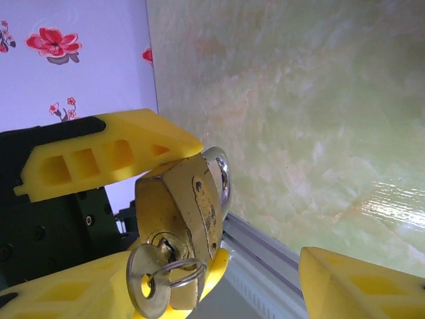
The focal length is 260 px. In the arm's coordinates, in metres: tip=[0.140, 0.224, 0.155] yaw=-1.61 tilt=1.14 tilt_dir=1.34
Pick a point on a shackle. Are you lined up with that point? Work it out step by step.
Shackle: pixel (222, 176)
Where the gripper would land if lowered straight down: (219, 261)
Error right in the image ≈ -0.046 m
Error up in the image ≈ 0.015 m
Image right, in the arm's axes = (cos(yaw), sin(yaw)) = (cos(-1.61), sin(-1.61)) = (-0.039, -0.999)
Image up, in the arm's axes = (-sin(yaw), cos(yaw)) = (0.999, -0.039)
Move = error right × image right + error up × image up = -0.046 × (-0.039, -0.999) + 0.015 × (0.999, -0.039) = (0.017, 0.045) m
Goal = tip + move = (0.140, 0.224) + (0.017, 0.045) = (0.157, 0.269) m
Length of the move = √(0.017² + 0.045²) = 0.048 m
Lined up (within 0.02 m)? 0.048 ≥ 0.02, so no
